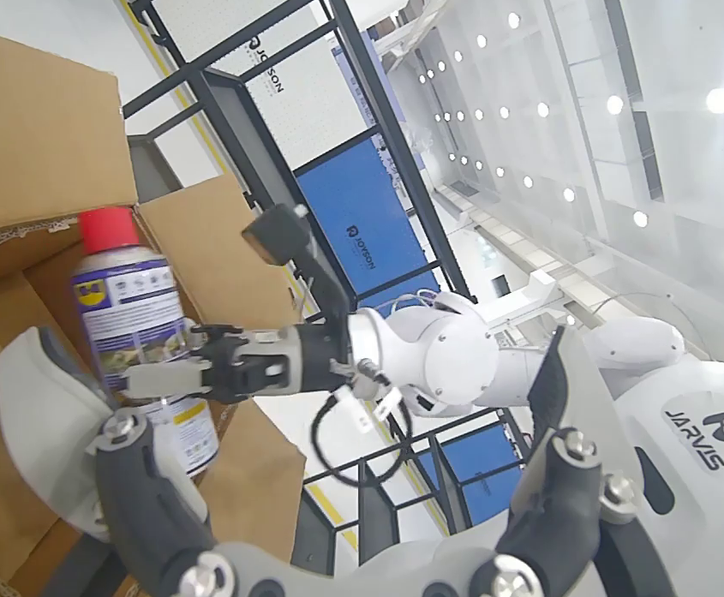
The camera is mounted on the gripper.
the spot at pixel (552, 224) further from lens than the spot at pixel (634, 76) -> yes
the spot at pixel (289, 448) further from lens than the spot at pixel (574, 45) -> no
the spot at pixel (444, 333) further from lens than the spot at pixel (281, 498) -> no
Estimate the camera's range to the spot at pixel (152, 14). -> 8.4 feet
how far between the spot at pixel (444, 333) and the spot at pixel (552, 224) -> 24.1 feet
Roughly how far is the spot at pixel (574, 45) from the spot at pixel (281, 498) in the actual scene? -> 20.8 feet
